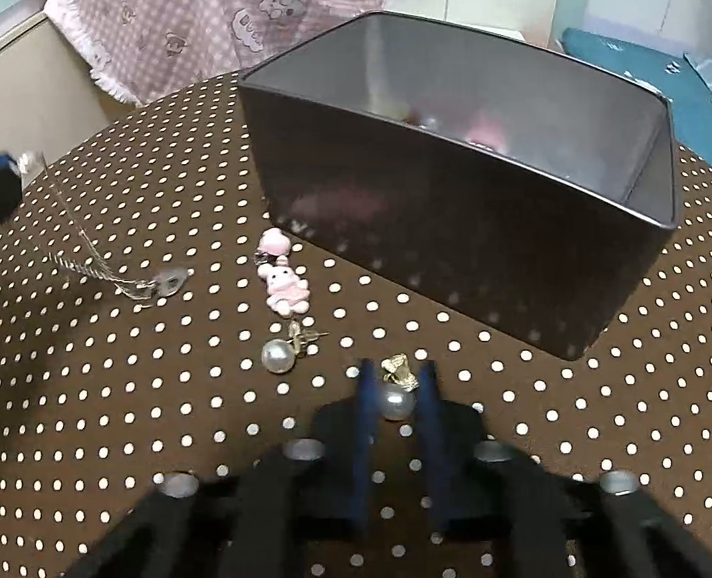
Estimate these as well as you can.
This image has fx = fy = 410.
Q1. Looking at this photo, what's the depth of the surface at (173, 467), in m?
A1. 0.116 m.

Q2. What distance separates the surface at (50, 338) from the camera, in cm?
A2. 14.6 cm.

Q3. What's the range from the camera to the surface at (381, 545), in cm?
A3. 10.1 cm.

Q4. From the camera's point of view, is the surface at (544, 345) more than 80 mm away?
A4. Yes.

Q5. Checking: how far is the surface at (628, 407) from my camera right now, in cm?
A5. 11.7 cm.

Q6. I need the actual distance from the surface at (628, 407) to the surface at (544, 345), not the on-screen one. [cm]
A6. 4.0 cm.

